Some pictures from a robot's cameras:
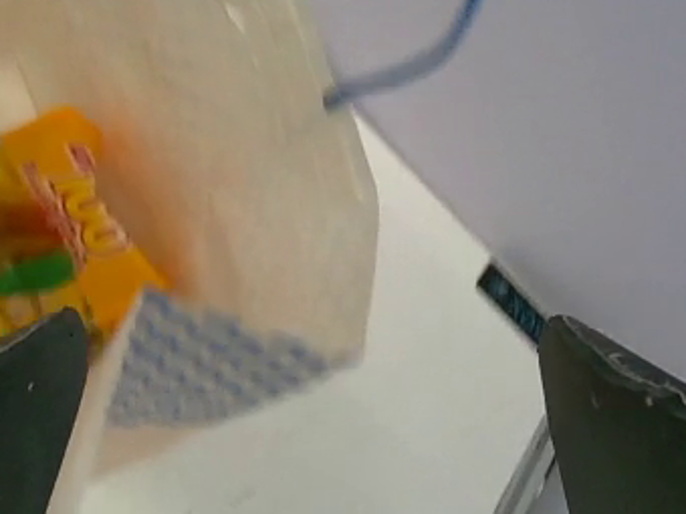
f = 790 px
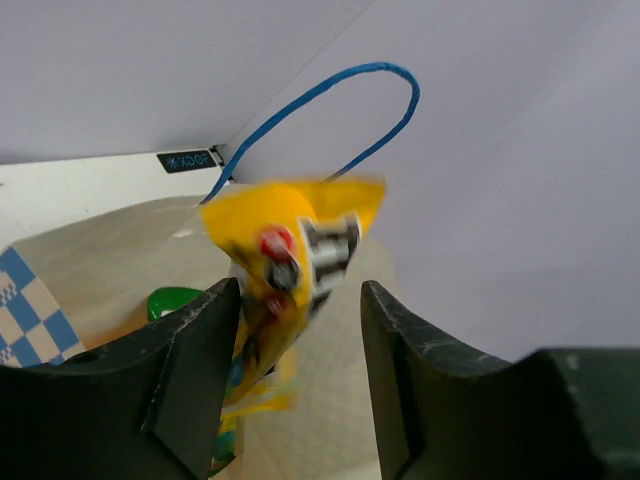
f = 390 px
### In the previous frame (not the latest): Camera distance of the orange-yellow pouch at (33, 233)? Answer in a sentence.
The orange-yellow pouch at (33, 233) lies at roughly 42.2 cm from the camera.

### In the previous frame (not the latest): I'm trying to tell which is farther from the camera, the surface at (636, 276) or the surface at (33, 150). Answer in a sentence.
Between the surface at (33, 150) and the surface at (636, 276), the one that lies farther from the camera is the surface at (636, 276).

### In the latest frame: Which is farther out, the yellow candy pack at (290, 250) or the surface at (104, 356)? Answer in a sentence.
Between the yellow candy pack at (290, 250) and the surface at (104, 356), the greater distance from the camera belongs to the yellow candy pack at (290, 250).

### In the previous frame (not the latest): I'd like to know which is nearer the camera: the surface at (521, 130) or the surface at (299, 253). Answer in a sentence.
Between the surface at (521, 130) and the surface at (299, 253), the lens is nearest to the surface at (299, 253).

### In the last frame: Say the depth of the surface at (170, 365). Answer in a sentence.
The camera's distance to the surface at (170, 365) comes out to 8.0 cm.

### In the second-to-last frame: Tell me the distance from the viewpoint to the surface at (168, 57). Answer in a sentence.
By my estimate, the surface at (168, 57) is 40.1 cm from the camera.

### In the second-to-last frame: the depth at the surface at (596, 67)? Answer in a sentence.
The distance from the camera to the surface at (596, 67) is 51.8 cm.

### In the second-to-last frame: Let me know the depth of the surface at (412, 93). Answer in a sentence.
The distance from the camera to the surface at (412, 93) is 62.3 cm.

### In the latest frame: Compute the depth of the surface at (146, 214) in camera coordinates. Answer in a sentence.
The surface at (146, 214) sits 18.0 cm from the camera.

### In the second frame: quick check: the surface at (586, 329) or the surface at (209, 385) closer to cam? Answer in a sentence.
Between the surface at (209, 385) and the surface at (586, 329), the nearer to the camera turns out to be the surface at (209, 385).

